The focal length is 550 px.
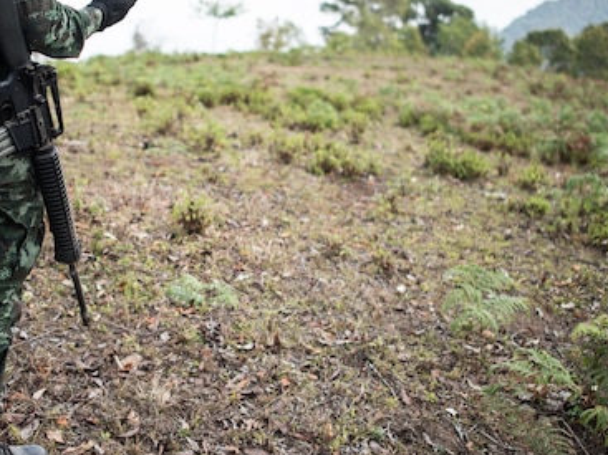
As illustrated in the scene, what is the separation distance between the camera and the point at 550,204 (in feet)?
24.9

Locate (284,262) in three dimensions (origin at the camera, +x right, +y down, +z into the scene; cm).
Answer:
(-21, 33, 537)

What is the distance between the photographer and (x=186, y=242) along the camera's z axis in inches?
204

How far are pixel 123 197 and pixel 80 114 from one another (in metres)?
3.48

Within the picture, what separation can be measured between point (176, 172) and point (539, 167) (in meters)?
5.63

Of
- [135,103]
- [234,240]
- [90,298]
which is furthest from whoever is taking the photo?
[135,103]

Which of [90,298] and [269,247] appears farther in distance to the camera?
[269,247]

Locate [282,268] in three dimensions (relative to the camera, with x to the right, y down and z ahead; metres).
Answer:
(-0.22, 0.39, 5.25)

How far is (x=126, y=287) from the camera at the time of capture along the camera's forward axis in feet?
14.2

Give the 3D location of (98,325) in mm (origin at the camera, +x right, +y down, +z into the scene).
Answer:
(-1522, 725, 3944)

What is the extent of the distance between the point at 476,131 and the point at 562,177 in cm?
229

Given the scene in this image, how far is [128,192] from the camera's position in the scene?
5842mm

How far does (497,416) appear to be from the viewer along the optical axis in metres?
3.99

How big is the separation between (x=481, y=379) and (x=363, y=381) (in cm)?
93

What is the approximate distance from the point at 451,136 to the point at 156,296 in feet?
24.5

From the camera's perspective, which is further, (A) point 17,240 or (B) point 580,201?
(B) point 580,201

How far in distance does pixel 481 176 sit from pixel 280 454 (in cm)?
628

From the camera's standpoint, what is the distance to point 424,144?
10.0m

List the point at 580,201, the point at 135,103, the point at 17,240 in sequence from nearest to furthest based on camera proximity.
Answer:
1. the point at 17,240
2. the point at 580,201
3. the point at 135,103

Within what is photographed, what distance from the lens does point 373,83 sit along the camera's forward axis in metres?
14.9

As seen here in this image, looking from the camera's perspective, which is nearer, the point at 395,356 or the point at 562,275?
the point at 395,356

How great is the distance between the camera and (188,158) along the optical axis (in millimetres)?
7340

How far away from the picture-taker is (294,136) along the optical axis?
8752 mm
